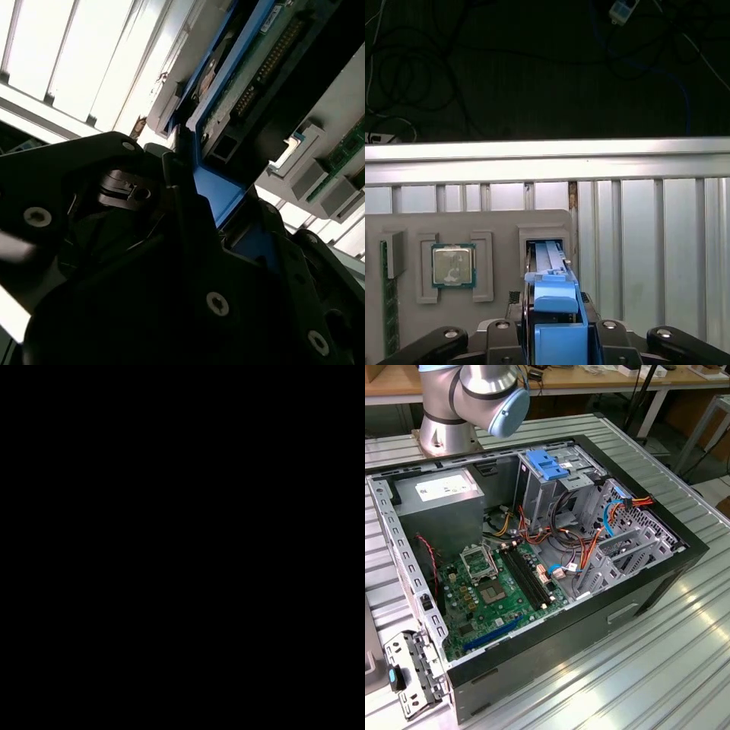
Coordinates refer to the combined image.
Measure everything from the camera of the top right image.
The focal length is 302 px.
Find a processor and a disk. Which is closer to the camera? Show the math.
Processor: pixel (452, 265), depth: about 25.4 cm
Disk: pixel (553, 293), depth: about 12.4 cm
Compare the depths: 12.4 < 25.4
Closer: disk
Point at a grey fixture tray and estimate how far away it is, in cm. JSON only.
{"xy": [502, 227], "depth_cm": 26.6}
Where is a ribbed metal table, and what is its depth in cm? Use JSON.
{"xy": [670, 243], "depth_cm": 28.0}
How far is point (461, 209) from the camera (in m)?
0.271
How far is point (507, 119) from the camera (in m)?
1.099
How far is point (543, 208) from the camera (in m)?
0.275
